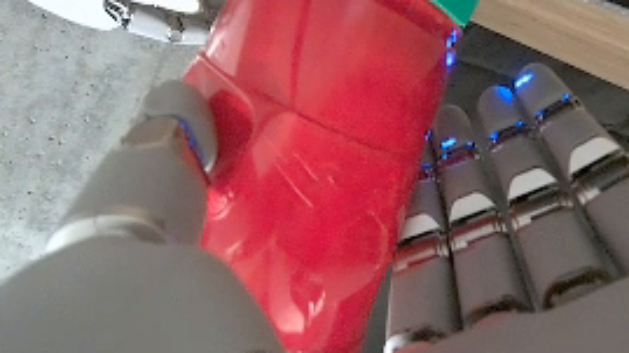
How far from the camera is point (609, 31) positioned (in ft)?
1.441

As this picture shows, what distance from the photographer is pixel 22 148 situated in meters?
0.988

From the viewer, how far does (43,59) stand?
3.113ft

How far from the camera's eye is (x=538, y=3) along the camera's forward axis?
0.493 meters

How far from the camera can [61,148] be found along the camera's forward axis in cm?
102.2

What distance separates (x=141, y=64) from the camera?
40.75 inches

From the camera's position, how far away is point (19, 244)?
3.456ft

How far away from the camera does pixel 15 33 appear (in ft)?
2.993
